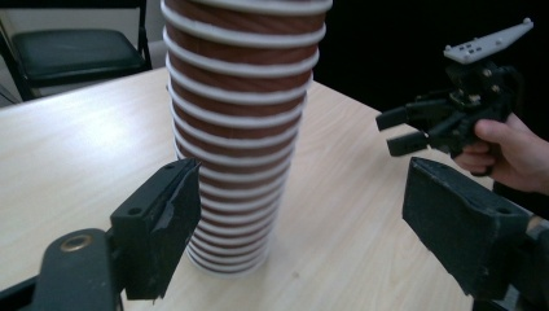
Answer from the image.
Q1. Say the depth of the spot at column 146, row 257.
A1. 0.065 meters.

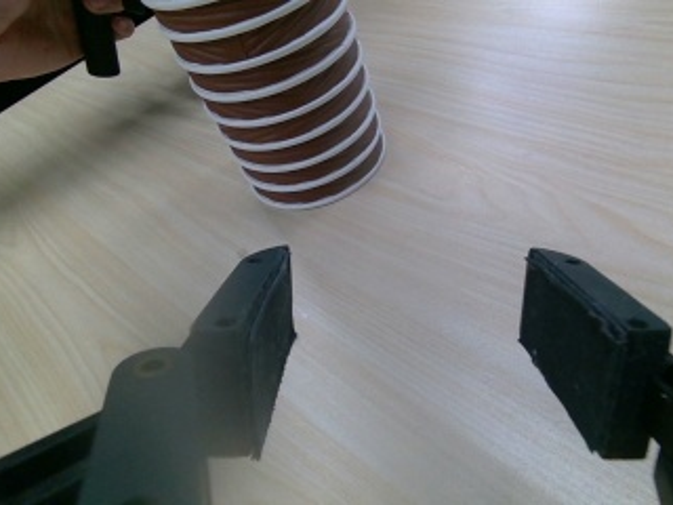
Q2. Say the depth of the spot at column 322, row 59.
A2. 0.206 meters.

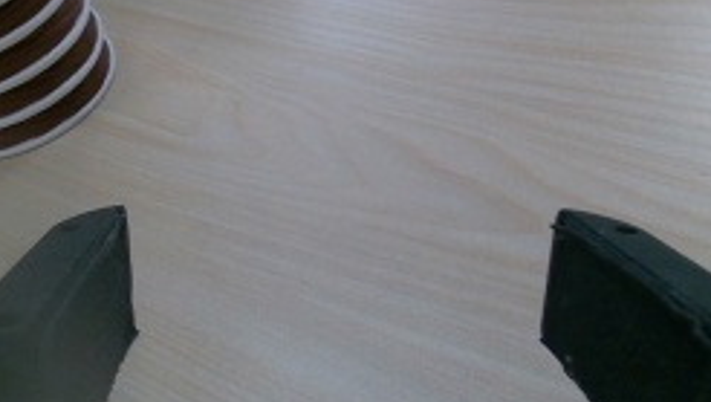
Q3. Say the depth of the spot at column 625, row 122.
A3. 0.220 meters.

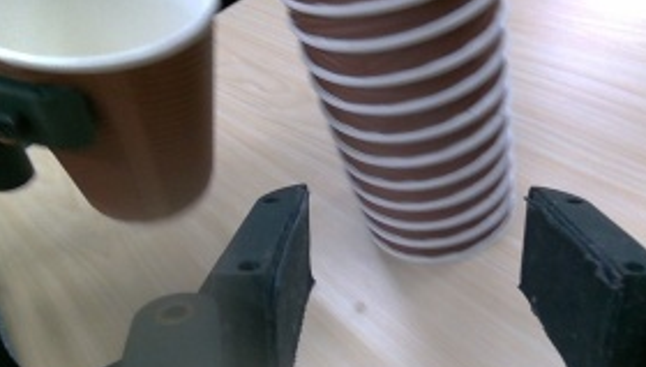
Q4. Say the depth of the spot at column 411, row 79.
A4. 0.183 meters.

